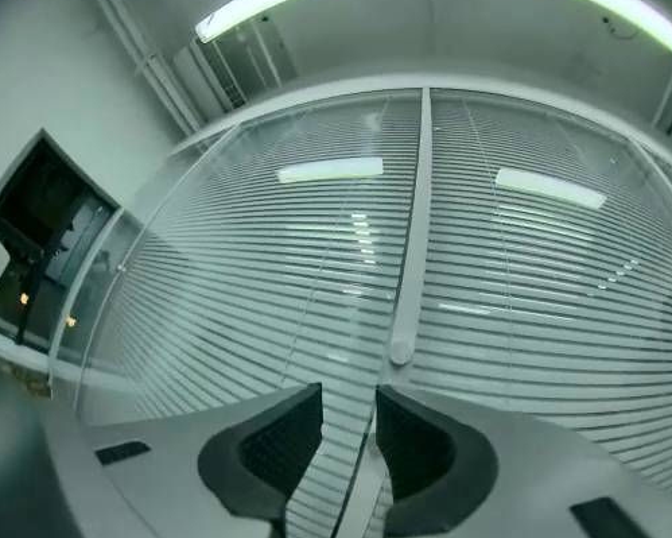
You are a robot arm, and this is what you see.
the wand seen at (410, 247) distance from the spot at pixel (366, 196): 0.205 m.
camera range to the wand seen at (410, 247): 0.346 m.
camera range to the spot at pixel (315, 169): 0.616 m.
